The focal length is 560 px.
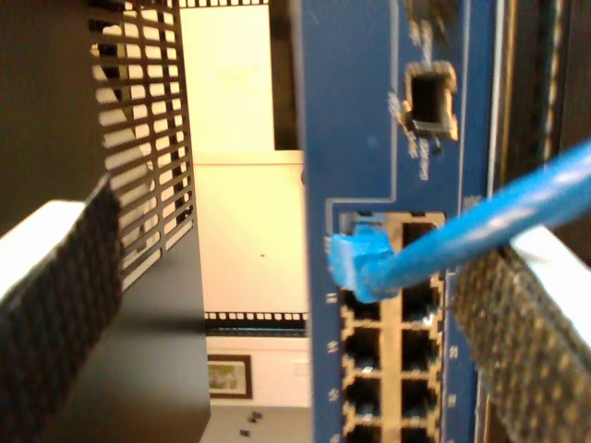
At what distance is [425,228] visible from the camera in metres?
0.180

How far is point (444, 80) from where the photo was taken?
164 millimetres

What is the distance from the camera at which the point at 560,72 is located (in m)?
0.149

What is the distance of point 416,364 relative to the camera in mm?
200

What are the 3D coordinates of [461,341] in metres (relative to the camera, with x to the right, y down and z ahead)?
(0.054, 0.042, 0.192)

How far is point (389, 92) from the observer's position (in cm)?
16.8

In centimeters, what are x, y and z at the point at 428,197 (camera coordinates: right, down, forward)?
(4.0, -0.7, 17.6)

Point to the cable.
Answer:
[516,209]

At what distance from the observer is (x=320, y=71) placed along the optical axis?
16.8cm

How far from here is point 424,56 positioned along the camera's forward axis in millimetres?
163

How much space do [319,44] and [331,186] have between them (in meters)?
0.043

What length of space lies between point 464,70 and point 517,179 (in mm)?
35

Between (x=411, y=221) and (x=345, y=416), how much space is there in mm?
77

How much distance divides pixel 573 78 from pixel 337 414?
134mm

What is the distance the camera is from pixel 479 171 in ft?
0.563
